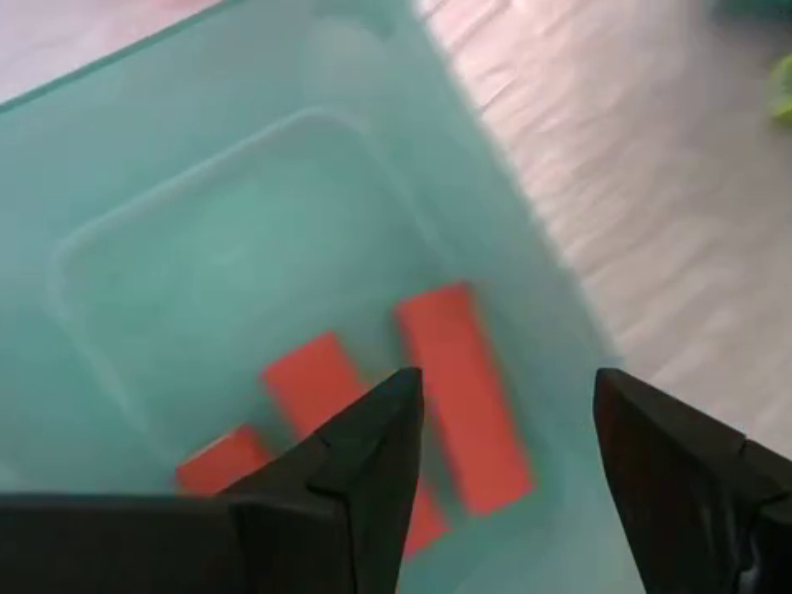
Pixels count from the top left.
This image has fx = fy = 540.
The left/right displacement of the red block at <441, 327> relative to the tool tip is 1.1 centimetres left.
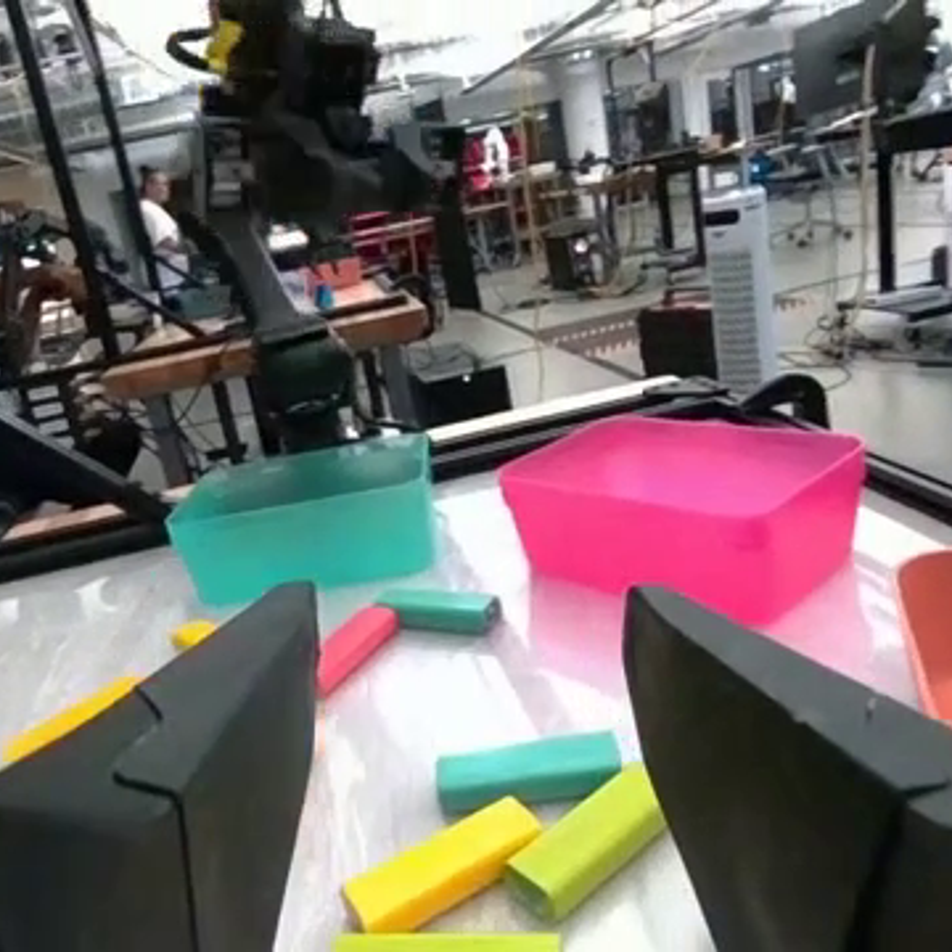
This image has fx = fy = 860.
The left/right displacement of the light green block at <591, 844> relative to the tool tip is 6.1 centimetres right.
